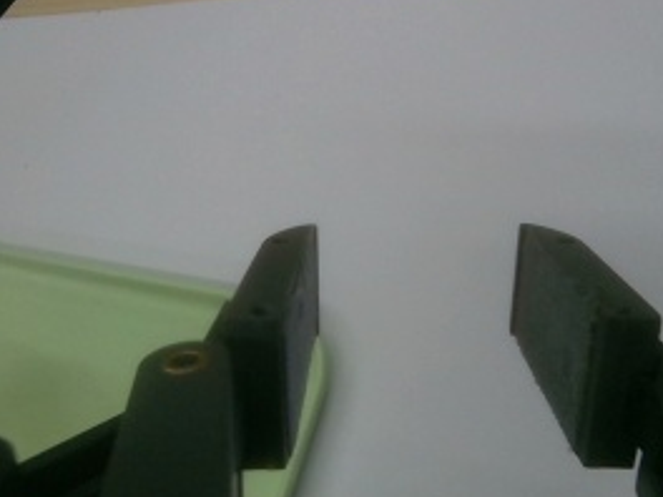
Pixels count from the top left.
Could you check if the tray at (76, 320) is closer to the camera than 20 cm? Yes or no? no
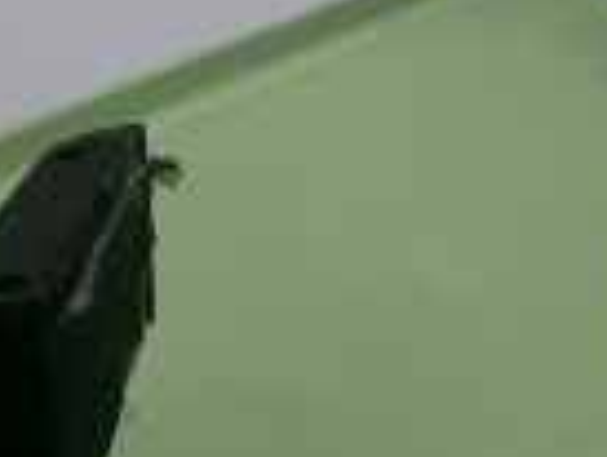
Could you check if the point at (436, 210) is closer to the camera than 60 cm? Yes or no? yes
